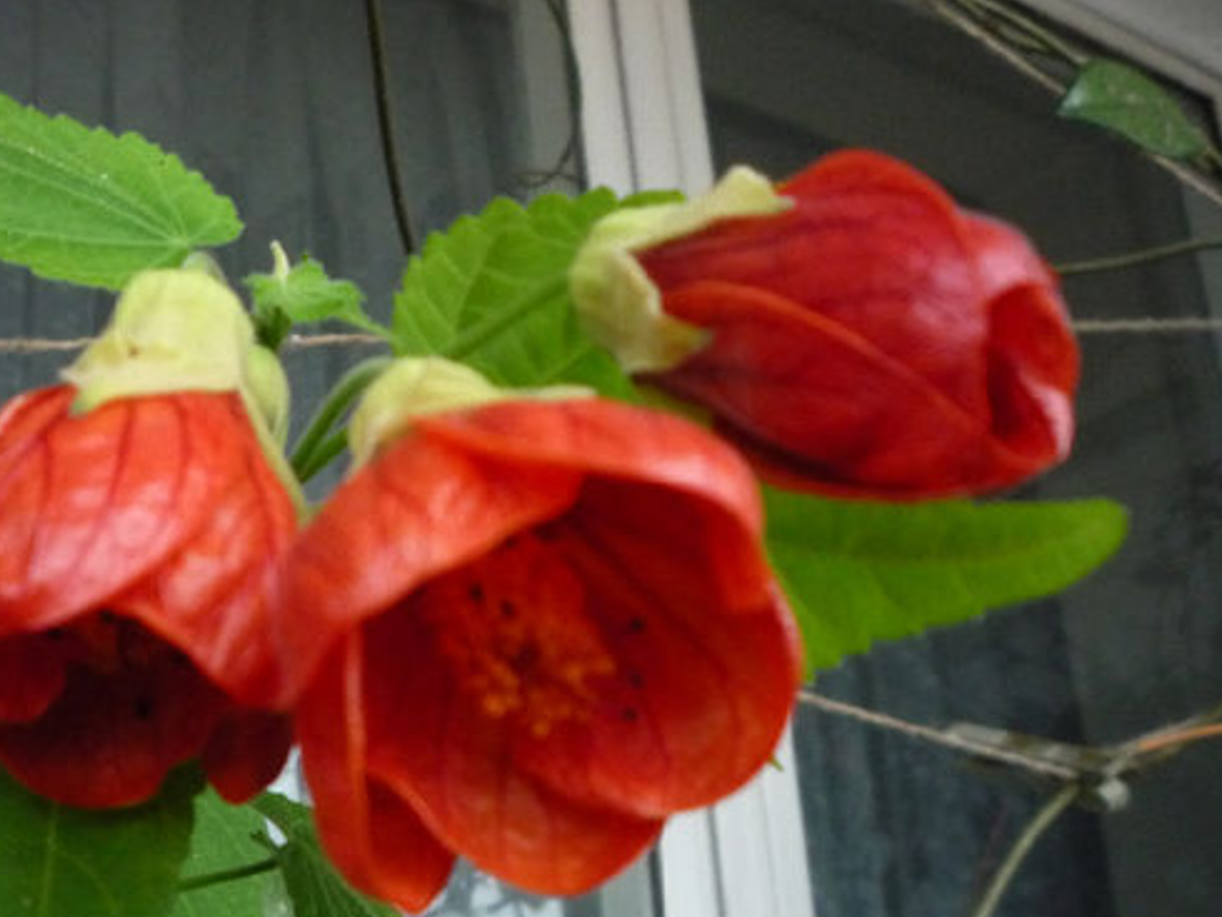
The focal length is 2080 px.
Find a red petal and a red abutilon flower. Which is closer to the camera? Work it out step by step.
Red petal: at (123, 533), depth: about 21.7 cm
Red abutilon flower: at (528, 635), depth: about 24.8 cm
Depths: 21.7 < 24.8
Closer to the camera: red petal
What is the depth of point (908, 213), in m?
0.230
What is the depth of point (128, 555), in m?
0.216
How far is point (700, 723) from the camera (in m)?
0.237
